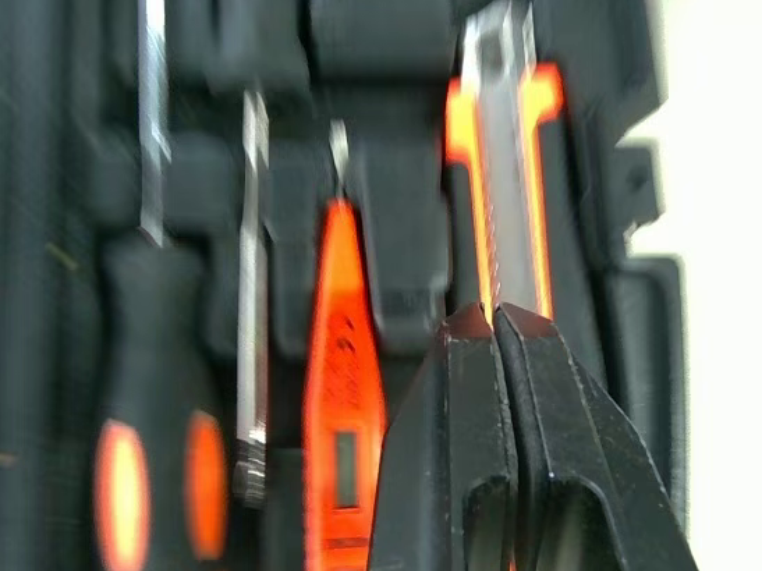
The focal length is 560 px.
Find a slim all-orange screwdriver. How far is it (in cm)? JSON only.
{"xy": [340, 404], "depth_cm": 11.9}
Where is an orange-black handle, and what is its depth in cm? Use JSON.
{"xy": [146, 502], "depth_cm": 10.8}
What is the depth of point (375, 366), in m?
0.12
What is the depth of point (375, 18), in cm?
12.7
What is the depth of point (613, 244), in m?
0.13
